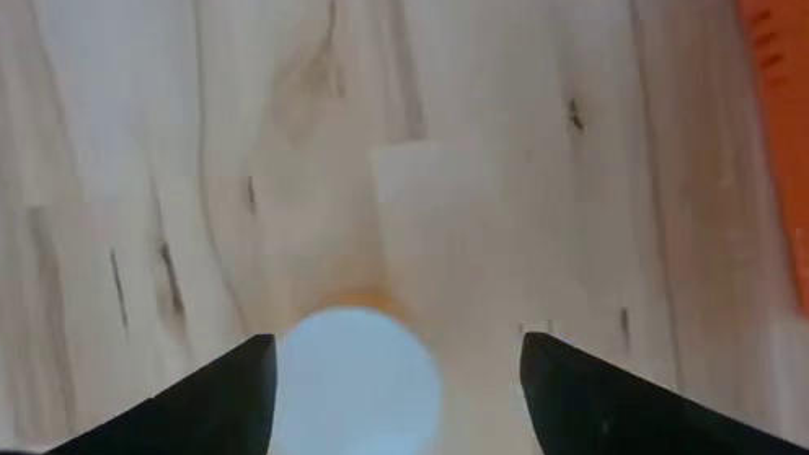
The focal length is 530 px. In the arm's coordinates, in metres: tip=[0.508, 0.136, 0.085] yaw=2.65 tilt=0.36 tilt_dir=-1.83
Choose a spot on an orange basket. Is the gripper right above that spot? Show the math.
Orange basket: pixel (806, 5)
Spot straight below the gripper: (405, 346)
Error right in the picture ≈ 0.112 m
Error up in the picture ≈ 0.090 m
Picture right, in the arm's axes = (cos(yaw), sin(yaw)) = (cos(2.65), sin(2.65)) = (-0.882, 0.472)
Picture up, in the arm's axes = (-sin(yaw), cos(yaw)) = (-0.472, -0.882)
Move = error right · picture right + error up · picture up = 0.112 · (-0.882, 0.472) + 0.090 · (-0.472, -0.882) = (-0.141, -0.027) m
Target = tip + move = (0.508, 0.136) + (-0.141, -0.027) = (0.367, 0.109) m
Distance to move = √((-0.141)² + (-0.027)²) = 0.144 m
Lined up (within 0.02 m)? 0.144 ≥ 0.02, so no
